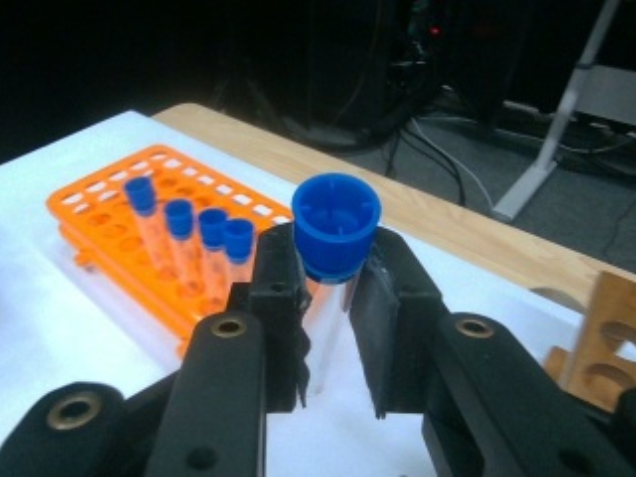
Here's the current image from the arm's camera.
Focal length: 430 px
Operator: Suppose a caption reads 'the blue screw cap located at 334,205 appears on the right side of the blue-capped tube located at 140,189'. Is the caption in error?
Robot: no
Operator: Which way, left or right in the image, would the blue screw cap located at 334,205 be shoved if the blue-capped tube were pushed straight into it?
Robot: right
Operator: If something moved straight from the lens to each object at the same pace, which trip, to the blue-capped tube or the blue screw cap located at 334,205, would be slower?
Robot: the blue-capped tube
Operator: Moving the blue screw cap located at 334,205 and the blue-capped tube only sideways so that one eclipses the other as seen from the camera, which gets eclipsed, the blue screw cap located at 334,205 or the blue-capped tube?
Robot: the blue-capped tube
